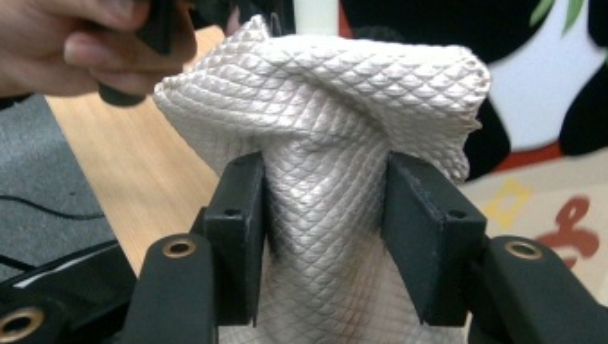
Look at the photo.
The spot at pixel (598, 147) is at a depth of 0.145 m.
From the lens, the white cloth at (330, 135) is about 0.088 m away.
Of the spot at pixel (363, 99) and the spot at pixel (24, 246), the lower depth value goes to the spot at pixel (363, 99).
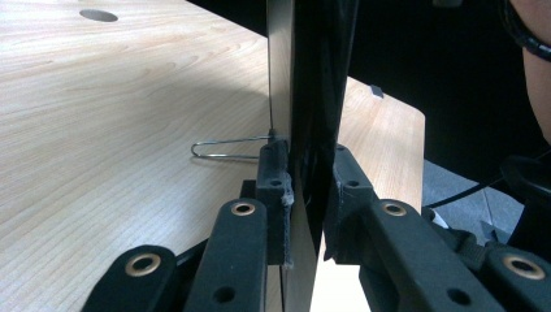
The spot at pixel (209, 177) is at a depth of 0.238 m.
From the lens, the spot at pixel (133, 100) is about 0.288 m away.
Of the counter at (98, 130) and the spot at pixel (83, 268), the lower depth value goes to the spot at pixel (83, 268).
